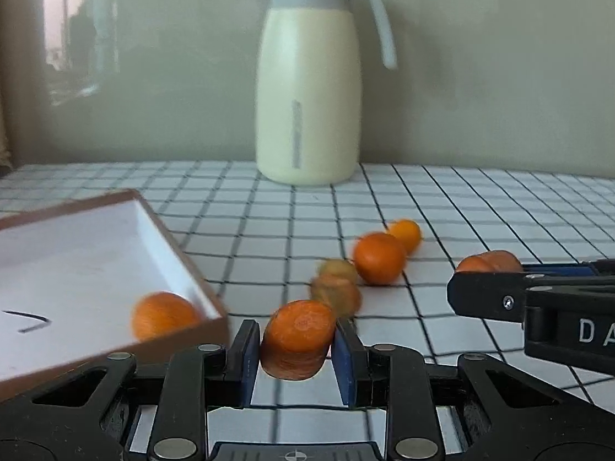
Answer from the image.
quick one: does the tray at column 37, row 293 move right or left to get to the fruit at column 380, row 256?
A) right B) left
A
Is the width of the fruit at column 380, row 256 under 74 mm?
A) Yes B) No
A
